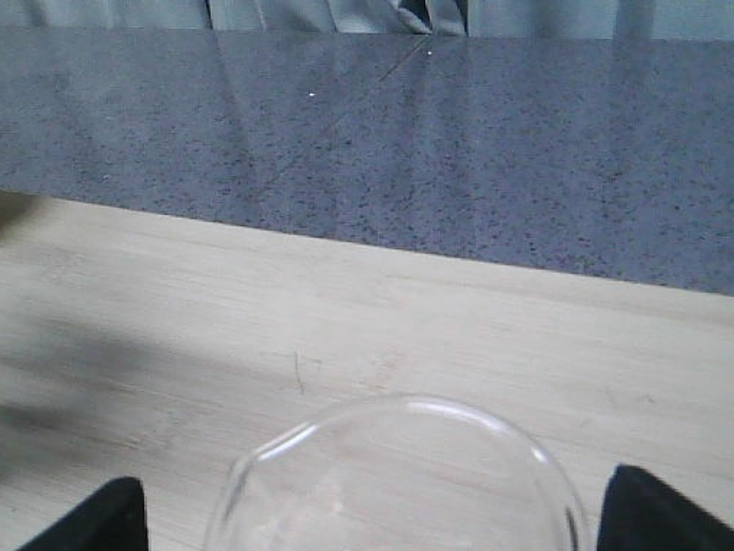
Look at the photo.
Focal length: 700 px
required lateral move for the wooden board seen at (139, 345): Left
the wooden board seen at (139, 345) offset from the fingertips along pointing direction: 11 cm
